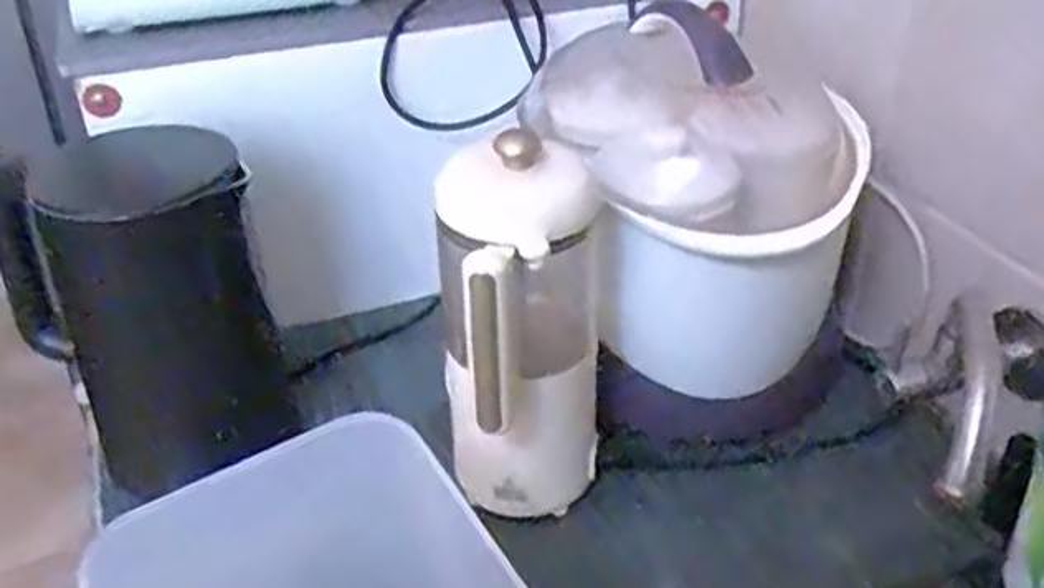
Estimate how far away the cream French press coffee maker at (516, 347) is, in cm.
65.5
